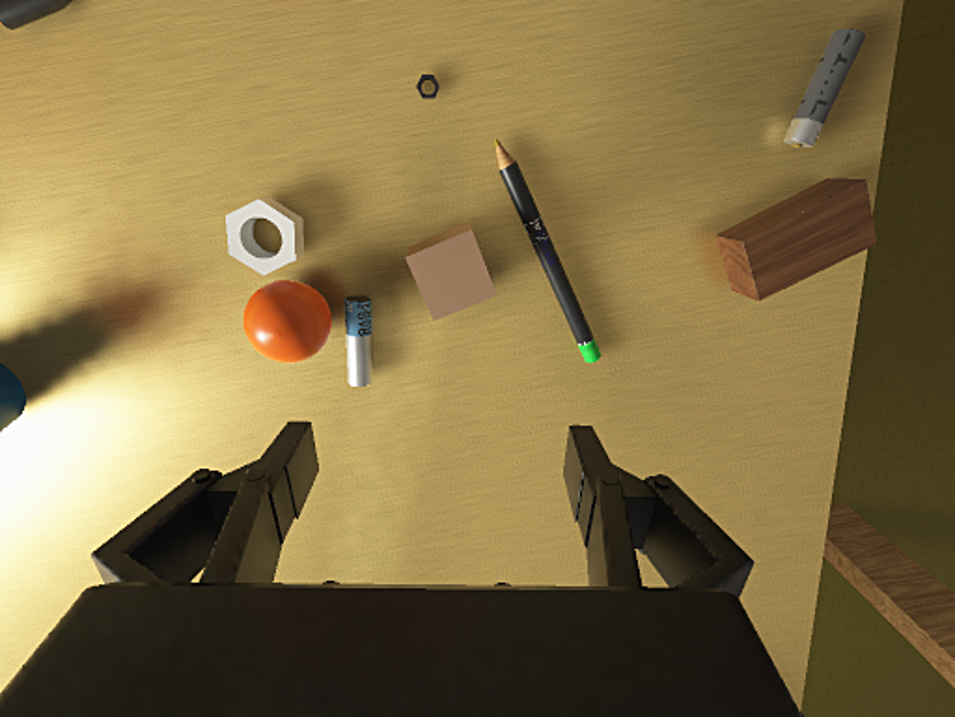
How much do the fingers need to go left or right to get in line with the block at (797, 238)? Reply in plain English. 17.9 cm right to line up with the block at (797, 238).
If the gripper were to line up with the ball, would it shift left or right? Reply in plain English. Confirmed: left.
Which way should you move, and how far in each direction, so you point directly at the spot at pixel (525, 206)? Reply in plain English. Move the gripper 3.8 cm right and 6.1 cm up.
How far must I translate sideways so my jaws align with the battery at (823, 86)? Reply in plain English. Roughly 18.2 cm right for the battery at (823, 86).
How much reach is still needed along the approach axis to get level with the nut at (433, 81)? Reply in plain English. Something like 12.8 cm.
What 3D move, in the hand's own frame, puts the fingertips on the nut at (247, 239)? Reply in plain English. The fingertips need to go 10.4 cm left, 4.6 cm up and 10.9 cm forward.
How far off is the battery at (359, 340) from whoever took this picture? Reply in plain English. The battery at (359, 340) sits about 26.0 cm away.
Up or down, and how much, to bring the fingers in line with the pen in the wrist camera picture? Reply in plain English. Approximately 3.7 cm up.
